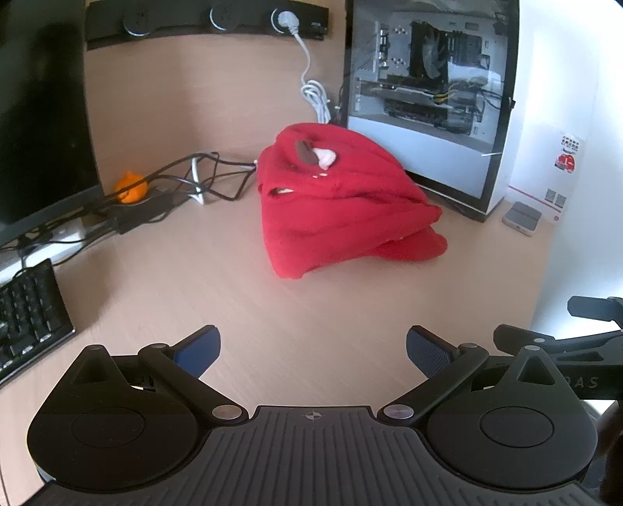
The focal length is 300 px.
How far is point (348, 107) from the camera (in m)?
0.546
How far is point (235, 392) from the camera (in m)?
0.197
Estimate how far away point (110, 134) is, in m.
0.340
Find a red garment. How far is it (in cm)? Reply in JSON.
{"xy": [364, 208], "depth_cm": 31.6}
